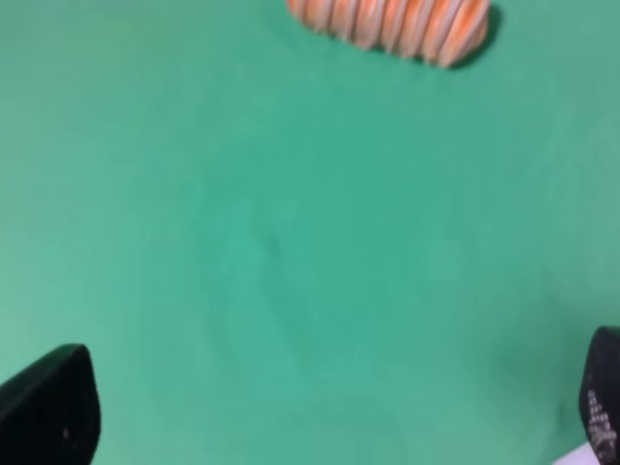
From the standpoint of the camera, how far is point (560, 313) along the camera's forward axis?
39.8cm

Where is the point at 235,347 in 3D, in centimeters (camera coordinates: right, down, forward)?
(-5.2, 8.4, 41.8)

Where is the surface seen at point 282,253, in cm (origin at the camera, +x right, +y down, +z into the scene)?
(-1.9, 1.7, 42.6)

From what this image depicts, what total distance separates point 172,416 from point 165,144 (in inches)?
7.81

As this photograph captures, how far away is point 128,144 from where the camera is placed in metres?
0.453

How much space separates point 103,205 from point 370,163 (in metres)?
0.203

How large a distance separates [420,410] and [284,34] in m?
0.291

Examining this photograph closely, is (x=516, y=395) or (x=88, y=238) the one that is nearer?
(x=516, y=395)

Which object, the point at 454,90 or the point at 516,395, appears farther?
the point at 454,90

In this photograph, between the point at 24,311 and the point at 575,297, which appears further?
the point at 24,311

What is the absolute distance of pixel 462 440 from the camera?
0.392 meters

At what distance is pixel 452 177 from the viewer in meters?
0.421

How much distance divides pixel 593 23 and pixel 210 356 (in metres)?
0.363

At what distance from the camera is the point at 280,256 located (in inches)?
16.75

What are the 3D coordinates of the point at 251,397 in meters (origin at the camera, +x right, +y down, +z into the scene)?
(-0.040, 0.117, 0.412)

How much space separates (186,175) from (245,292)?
0.099 meters

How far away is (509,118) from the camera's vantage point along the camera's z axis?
0.423 metres

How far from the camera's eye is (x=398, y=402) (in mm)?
400

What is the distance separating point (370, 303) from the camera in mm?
413

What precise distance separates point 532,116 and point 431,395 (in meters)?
0.207

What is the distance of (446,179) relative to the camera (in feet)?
1.381
